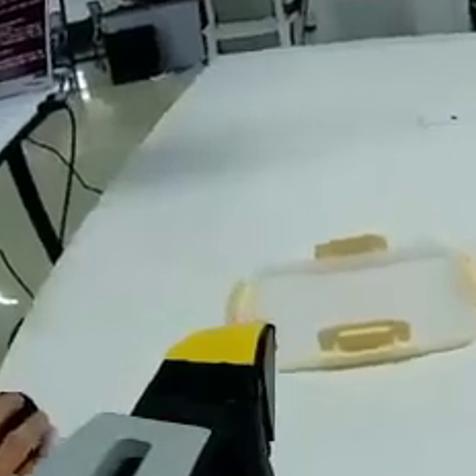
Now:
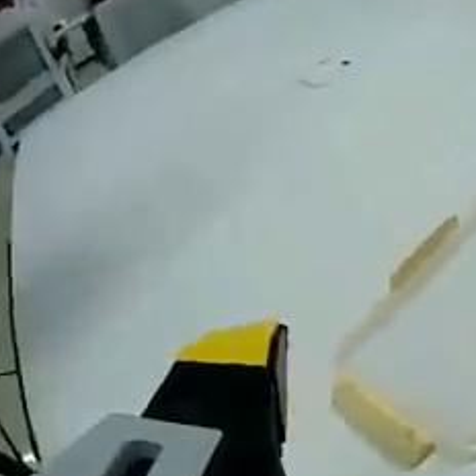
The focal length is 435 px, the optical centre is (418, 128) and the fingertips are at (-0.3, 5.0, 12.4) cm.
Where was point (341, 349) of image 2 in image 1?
[261, 272]
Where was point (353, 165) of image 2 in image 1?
[390, 185]
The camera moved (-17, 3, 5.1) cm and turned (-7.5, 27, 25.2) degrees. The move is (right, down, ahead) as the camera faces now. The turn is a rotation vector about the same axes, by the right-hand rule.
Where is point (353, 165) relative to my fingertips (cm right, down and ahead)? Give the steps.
In image 1: (390, 185)
Lens distortion: small
With the camera's turn undone = (390, 185) rotated by (7.5, -27, -25.2) degrees = (189, 189)
Shift in x = 189 − 353 = -164 px
Pixels from centre = 189 − 418 = -229 px
Depth = (focal length × move right − pixels from centre × move ahead) ÷ shift = (435 × (-17) − (-229) × 5.1) ÷ (-164) = (-7395 − (-1167.9)) ÷ (-164) = -6227.1 ÷ (-164) = 38.0 cm
Right of the camera = (x − centre x) × depth ÷ focal length = (353 − 418) × 38.0 ÷ 435 = -5.7 cm
Down from the camera = (y − centre y) × depth ÷ focal length = (165 − 128) × 38.0 ÷ 435 = 3.2 cm
From the fingertips = (right, down, depth) − fingertips = (-5.7, 3.2, 38.0) − (-0.3, 5.0, 12.4) = (-5.4, -1.8, 25.6) cm
If I closed now, would that point be between the fingertips? no
